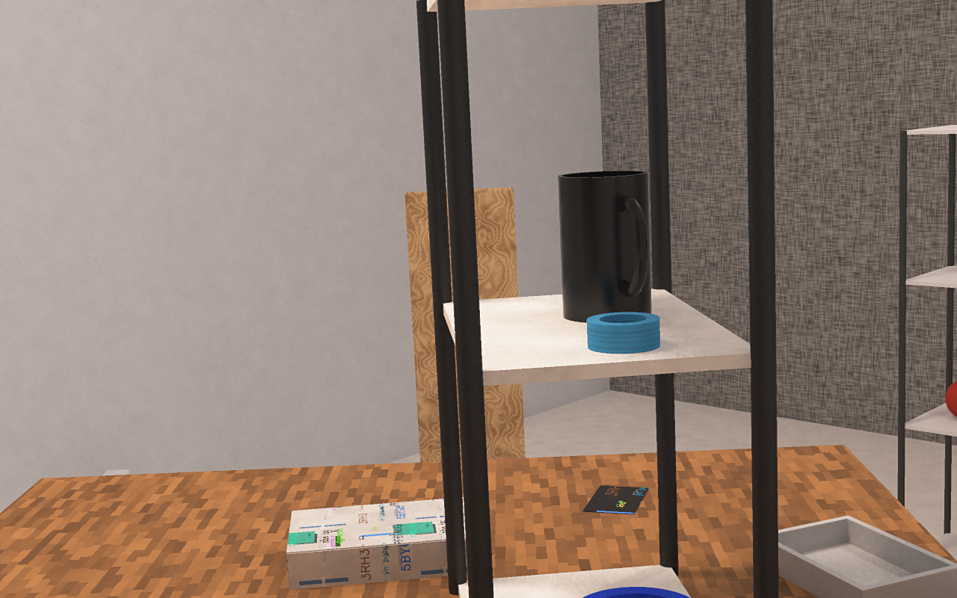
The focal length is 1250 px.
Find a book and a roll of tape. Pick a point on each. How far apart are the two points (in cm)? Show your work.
Book: pixel (367, 544), depth ≈ 113.1 cm
Roll of tape: pixel (623, 333), depth ≈ 81.8 cm
Offset across the image ≈ 27.9 cm
Depth offset = 113.1 - 81.8 = 31.3 cm
Total distance = sqrt(offset across the image^2 + depth offset^2) = sqrt(27.9^2 + 31.3^2) = 41.9 cm
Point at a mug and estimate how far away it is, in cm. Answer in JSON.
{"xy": [604, 243], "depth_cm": 92.0}
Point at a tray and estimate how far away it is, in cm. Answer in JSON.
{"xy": [861, 562], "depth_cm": 111.5}
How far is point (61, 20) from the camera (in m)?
3.52
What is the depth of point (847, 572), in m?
1.09
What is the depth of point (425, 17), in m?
1.01
